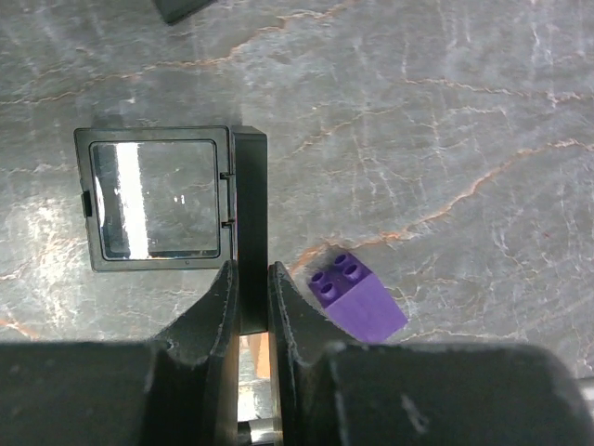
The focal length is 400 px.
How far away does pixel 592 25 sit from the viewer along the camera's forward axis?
0.788 feet

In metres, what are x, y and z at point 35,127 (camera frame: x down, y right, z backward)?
(-0.045, -0.125, -0.180)

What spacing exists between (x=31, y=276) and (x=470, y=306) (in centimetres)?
26.1

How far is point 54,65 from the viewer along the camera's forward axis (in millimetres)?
176

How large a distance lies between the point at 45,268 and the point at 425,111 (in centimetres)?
22.1

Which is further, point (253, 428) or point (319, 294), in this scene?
point (253, 428)

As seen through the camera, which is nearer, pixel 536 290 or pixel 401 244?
pixel 401 244

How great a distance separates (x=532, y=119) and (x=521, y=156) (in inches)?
0.85

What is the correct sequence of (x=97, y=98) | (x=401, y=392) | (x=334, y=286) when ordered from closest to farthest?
1. (x=401, y=392)
2. (x=97, y=98)
3. (x=334, y=286)

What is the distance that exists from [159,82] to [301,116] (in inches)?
2.88

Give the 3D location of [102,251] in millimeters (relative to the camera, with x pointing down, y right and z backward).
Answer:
(14, -96, -189)

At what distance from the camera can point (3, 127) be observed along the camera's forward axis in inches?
6.93

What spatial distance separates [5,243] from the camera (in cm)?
18.8

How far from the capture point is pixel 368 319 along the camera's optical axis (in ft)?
0.702

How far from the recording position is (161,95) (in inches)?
7.51

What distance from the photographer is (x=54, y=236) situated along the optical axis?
0.194 m

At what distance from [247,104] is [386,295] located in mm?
122

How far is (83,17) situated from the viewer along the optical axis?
17.4 cm

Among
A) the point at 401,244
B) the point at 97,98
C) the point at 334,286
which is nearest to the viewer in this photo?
the point at 97,98

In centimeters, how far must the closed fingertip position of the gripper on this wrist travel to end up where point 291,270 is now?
8.4

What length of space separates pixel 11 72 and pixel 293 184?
0.145m

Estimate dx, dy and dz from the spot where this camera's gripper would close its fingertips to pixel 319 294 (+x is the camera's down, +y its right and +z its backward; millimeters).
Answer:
(20, 27, -66)

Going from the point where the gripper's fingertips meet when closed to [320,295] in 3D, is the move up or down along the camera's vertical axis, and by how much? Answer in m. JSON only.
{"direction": "down", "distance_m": 0.022}

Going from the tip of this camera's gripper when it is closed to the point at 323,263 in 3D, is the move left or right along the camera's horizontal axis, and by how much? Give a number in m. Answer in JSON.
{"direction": "right", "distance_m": 0.030}

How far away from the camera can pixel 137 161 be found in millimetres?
189

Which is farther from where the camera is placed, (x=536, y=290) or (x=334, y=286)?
(x=536, y=290)

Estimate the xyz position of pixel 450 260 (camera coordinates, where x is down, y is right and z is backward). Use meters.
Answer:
(0.023, 0.094, -0.257)
